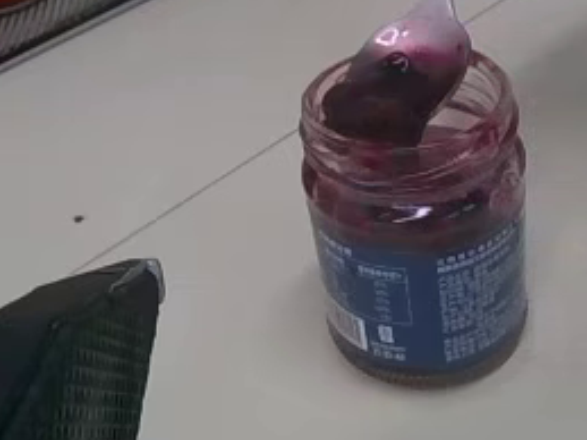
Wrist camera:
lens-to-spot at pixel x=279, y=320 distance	27 centimetres
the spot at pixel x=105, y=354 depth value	9 centimetres
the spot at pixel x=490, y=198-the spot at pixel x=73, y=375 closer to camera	the spot at pixel x=73, y=375
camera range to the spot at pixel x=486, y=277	22 centimetres
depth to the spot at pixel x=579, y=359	24 centimetres
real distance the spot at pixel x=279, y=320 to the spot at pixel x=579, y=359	9 centimetres
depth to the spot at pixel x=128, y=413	9 centimetres
